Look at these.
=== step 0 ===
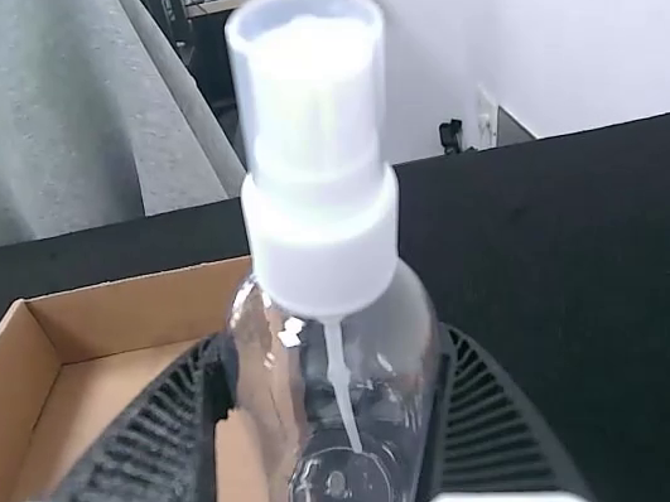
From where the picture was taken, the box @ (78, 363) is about 33.6cm away.
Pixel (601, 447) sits 23.4cm from the camera.
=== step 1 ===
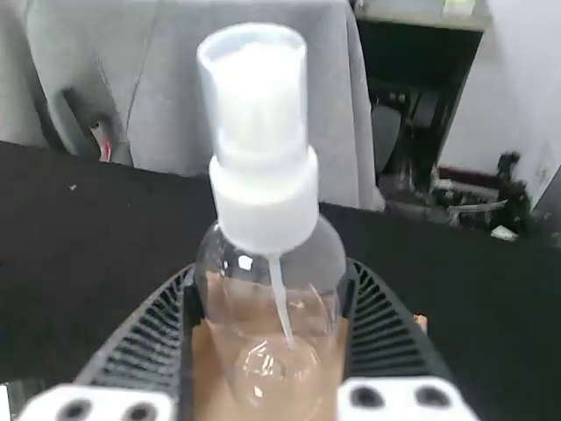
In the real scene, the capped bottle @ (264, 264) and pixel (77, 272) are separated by 29.8cm, point to point.
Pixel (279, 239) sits 9.3cm from the camera.
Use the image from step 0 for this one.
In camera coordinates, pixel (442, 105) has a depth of 131.8cm.
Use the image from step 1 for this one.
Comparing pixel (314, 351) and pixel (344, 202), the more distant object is pixel (344, 202).
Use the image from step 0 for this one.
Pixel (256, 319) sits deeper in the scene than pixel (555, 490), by 2.1cm.
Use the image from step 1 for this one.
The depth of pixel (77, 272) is 34.3cm.
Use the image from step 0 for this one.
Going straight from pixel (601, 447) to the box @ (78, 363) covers 27.6cm.
